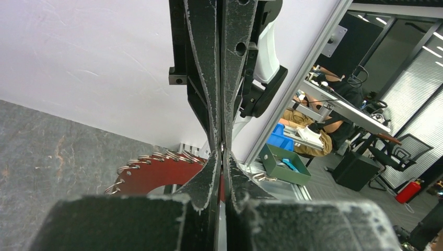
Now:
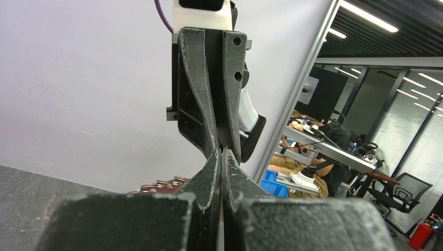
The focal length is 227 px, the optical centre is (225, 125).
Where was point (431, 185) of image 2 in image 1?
[432, 148]
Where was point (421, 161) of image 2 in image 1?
[428, 124]
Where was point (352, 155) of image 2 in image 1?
[365, 115]
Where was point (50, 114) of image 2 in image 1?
[51, 50]
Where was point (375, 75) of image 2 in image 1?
[402, 27]
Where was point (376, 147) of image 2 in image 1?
[385, 106]
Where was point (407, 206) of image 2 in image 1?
[402, 165]
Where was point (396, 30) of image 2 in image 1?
out of view
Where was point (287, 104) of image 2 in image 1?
[308, 57]
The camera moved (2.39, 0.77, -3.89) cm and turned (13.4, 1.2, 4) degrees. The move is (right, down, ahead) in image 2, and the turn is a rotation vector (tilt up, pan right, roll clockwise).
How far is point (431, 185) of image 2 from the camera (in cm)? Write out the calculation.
Match in image 1: (432, 148)
Lens distortion: small
With the camera's turn undone = (432, 148) rotated by (-13.4, -1.2, -4) degrees = (435, 188)
Parallax in x = 435 - 431 = 4 px, too small to triangulate
Depth ≈ 329.7 cm
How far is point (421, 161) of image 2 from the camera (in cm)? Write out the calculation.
Match in image 1: (428, 124)
Lens distortion: small
With the camera's turn undone = (428, 124) rotated by (-13.4, -1.2, -4) degrees = (425, 163)
Parallax in x = 425 - 421 = 4 px, too small to triangulate
Depth ≈ 365.5 cm
